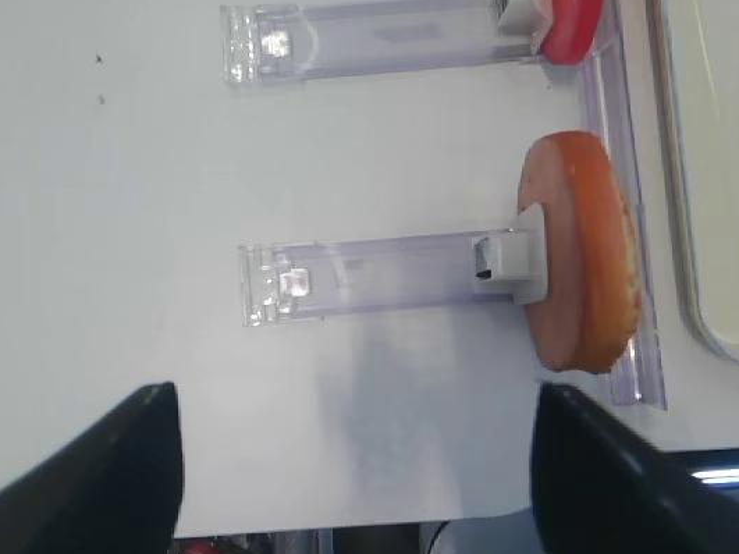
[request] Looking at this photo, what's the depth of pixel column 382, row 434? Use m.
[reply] Roughly 0.313 m from the viewpoint.
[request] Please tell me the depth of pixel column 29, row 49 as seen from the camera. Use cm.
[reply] 32.3 cm, roughly.
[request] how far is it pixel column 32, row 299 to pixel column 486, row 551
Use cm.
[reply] Around 23.8 cm.
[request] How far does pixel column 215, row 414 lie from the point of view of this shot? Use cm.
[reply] I'd estimate 31.3 cm.
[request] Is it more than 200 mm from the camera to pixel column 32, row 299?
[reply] Yes.
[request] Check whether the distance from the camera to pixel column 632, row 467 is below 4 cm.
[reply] No.
